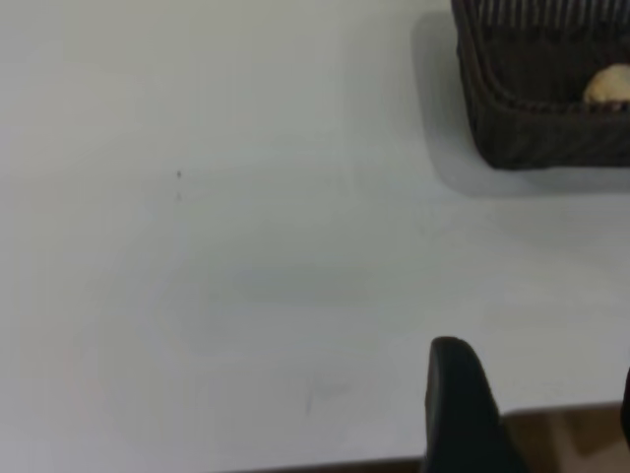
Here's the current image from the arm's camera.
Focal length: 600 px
The surface at (207, 294) is at a depth of 447mm.
Measured from the camera, the brown floor located at (562, 444) is 406mm away.
Looking through the camera, the surface at (161, 281) is about 450mm away.
The actual distance between the brown floor located at (562, 444) and the surface at (225, 160) is close to 327mm.
Seen from the camera, the bread located at (607, 84) lies at a depth of 464mm.
Between the surface at (392, 16) and the surface at (221, 229), the nearer to the camera turns out to be the surface at (221, 229).
Relative to the camera, the surface at (225, 160) sits at a depth of 497mm.
From the camera's viewpoint, the farther of the surface at (94, 457) and the surface at (357, 146) is the surface at (357, 146).
